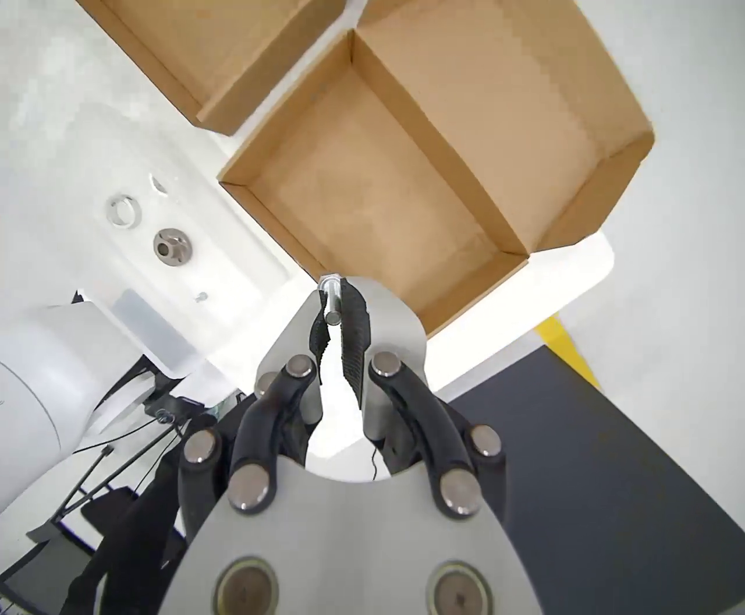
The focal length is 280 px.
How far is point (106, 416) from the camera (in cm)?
46.1
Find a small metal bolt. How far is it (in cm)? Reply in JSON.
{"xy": [333, 300], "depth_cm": 12.5}
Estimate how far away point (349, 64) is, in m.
0.319
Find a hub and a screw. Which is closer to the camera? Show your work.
Hub: at (170, 247), depth ≈ 38.9 cm
Screw: at (200, 298), depth ≈ 43.3 cm
Depths: 38.9 < 43.3
Closer: hub
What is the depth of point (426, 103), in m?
0.282
